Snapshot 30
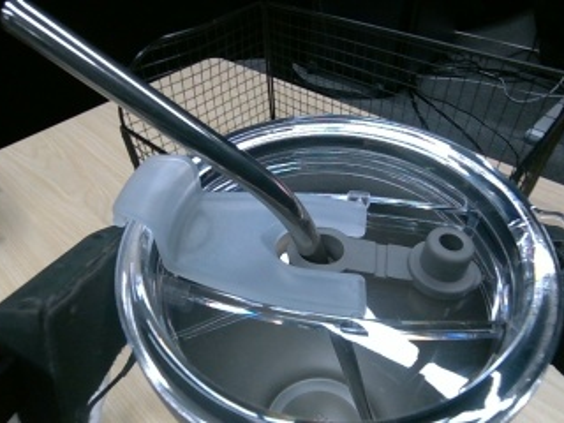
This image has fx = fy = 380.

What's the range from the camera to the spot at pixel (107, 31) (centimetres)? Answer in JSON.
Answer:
{"answer_cm": 108.9}
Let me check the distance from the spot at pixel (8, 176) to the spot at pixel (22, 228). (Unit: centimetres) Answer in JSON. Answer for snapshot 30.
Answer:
{"answer_cm": 11.0}
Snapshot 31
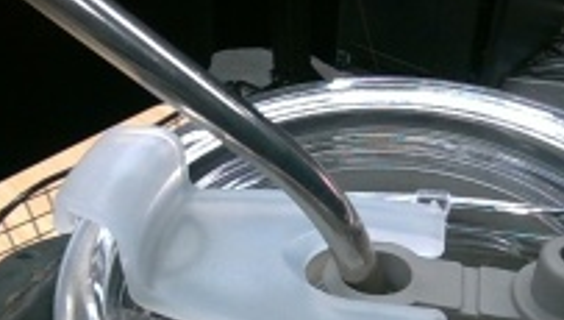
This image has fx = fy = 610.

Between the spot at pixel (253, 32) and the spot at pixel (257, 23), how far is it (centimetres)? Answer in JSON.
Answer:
{"answer_cm": 2.9}
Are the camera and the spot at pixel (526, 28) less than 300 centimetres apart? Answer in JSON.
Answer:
{"answer": true}
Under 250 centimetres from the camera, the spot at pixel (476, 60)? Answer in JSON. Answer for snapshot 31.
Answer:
{"answer": true}
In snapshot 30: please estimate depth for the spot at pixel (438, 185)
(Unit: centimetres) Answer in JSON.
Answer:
{"answer_cm": 10.2}
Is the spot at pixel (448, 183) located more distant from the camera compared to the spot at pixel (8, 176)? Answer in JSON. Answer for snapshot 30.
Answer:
{"answer": false}
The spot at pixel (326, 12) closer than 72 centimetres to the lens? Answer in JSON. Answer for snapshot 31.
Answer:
{"answer": false}
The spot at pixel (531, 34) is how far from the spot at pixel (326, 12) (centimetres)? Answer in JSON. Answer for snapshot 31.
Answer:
{"answer_cm": 65.0}
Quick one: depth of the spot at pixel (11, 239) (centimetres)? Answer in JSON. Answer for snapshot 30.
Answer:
{"answer_cm": 40.8}
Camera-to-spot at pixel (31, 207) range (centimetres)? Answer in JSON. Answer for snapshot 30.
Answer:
{"answer_cm": 44.3}
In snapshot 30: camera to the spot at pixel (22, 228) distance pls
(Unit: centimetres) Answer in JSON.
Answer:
{"answer_cm": 41.9}
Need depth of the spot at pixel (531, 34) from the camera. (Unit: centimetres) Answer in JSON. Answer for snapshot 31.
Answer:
{"answer_cm": 184.4}
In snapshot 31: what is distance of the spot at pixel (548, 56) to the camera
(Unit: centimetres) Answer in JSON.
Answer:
{"answer_cm": 200.7}
